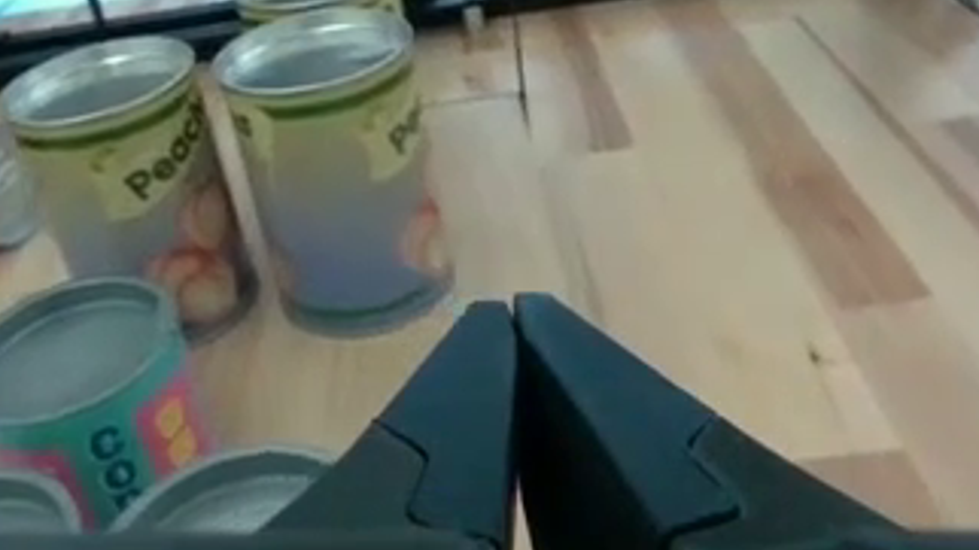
the labelled can at x=314, y=71 length	12 cm
the labelled can at x=314, y=71 width estimate	6 cm
the labelled can at x=314, y=71 range from camera	33 cm
